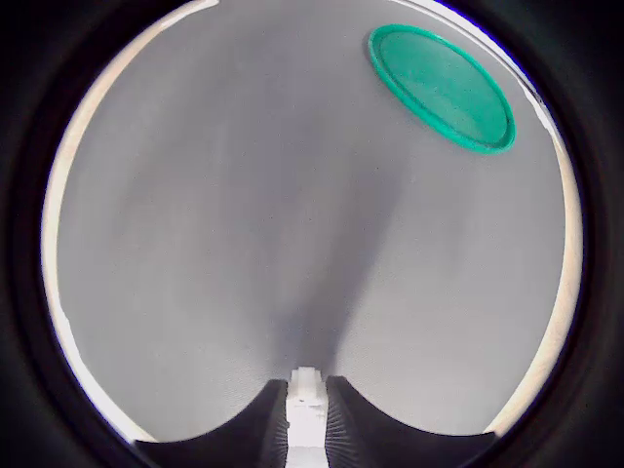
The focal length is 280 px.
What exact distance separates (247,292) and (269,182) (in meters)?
0.04

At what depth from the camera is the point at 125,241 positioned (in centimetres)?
9.0

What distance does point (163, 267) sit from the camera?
0.294 feet

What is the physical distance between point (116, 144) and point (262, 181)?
0.10 m

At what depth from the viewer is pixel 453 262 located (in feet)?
0.29

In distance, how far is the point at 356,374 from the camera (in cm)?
8.8

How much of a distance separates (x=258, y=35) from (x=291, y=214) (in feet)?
0.33

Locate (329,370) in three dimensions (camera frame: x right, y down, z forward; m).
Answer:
(0.005, 0.045, 0.088)

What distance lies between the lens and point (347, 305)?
0.290 ft

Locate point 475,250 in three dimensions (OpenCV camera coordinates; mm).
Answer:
(62, 3, 88)

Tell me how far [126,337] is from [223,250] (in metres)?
0.08

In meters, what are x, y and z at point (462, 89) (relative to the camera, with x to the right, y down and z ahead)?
(0.072, -0.075, 0.088)

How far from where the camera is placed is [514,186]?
0.09m

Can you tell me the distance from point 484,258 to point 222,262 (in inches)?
3.85

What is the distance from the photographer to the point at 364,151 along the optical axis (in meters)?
0.09

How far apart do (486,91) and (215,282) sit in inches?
6.34

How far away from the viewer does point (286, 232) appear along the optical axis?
0.09 metres

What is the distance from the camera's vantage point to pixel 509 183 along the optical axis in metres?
0.09
